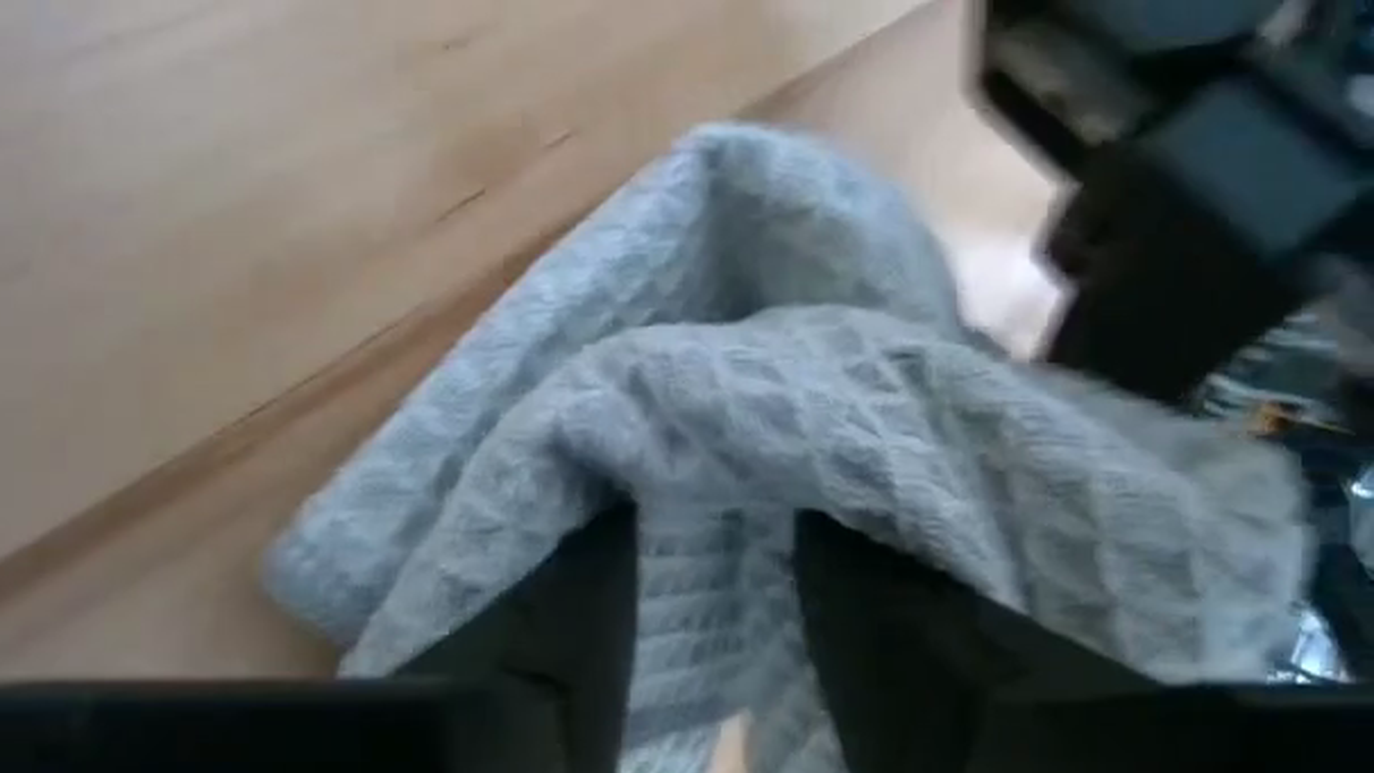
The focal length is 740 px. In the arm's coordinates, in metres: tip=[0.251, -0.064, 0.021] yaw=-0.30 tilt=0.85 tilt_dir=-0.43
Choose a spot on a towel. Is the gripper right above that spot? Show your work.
Towel: pixel (830, 454)
Spot straight below the gripper: (721, 544)
Error right in the picture ≈ -0.007 m (measured parallel to the ground, though from here the point appears right of the landing spot)
Error up in the picture ≈ 0.025 m
Picture right, in the arm's axes = (cos(yaw), sin(yaw)) = (cos(-0.30), sin(-0.30)) = (0.955, -0.296)
Picture up, in the arm's axes = (-sin(yaw), cos(yaw)) = (0.296, 0.955)
Move = error right × picture right + error up × picture up = -0.007 × (0.955, -0.296) + 0.025 × (0.296, 0.955) = (0.001, 0.026) m
New position = tip + move = (0.251, -0.064) + (0.001, 0.026) = (0.252, -0.038) m
Distance to move = √(0.001² + 0.026²) = 0.026 m
Lined up (within 0.02 m)? 0.026 ≥ 0.02, so no
